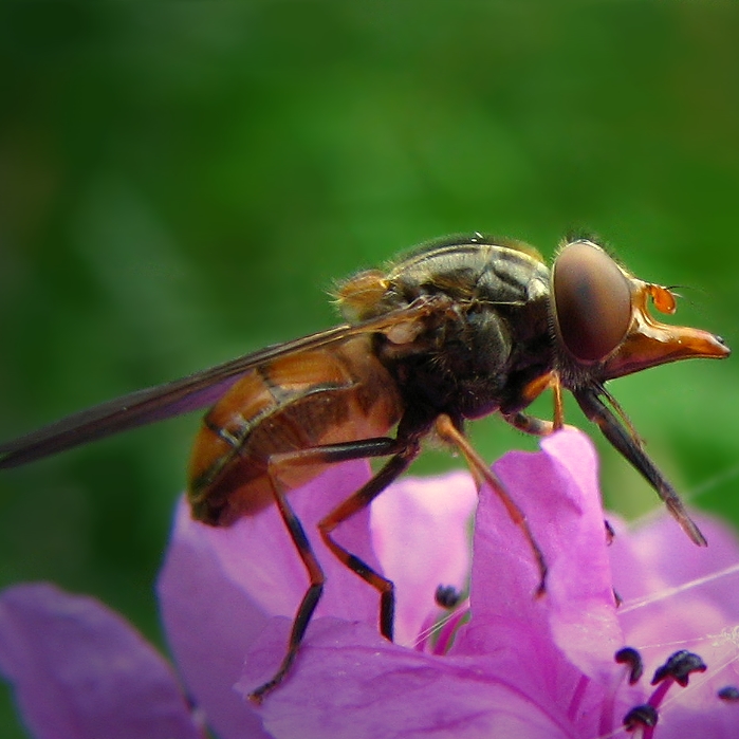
[request] How far into the scene is the fly, counting from the camera? [mm]
[reply] Approx. 33 mm
[request] Not the pixel distance, the real one: how far is the fly @ <409, 388> from pixel <189, 681>? [mm]
[reply] Approx. 7 mm
[request] does the camera sit more than 13 mm from pixel <554, 351>
(Y/N)
[reply] Y
[request] How far off is pixel <350, 456> from whoever took this picture? [mm]
[reply] Approx. 31 mm
[request] Any idea how far pixel <554, 351> is from pixel <557, 507>? [mm]
[reply] Approx. 6 mm
[request] What is the depth value of pixel <189, 681>? [mm]
[reply] Approx. 30 mm
[request] From where this photo was taken, how far away is pixel <557, 507>? [mm]
[reply] Approx. 26 mm
